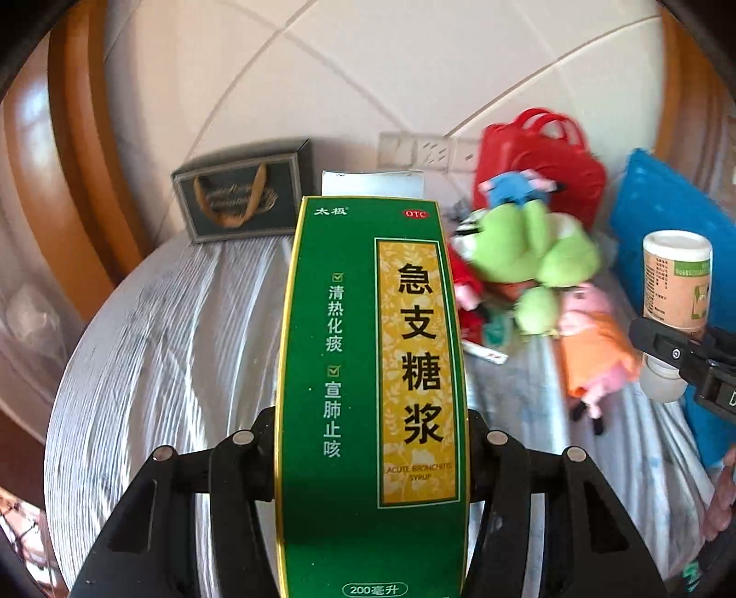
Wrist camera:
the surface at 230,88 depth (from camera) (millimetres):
393
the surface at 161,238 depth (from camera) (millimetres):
613
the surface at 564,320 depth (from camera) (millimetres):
319
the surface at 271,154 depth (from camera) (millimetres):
418
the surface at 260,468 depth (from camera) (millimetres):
70
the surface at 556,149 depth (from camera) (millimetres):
381
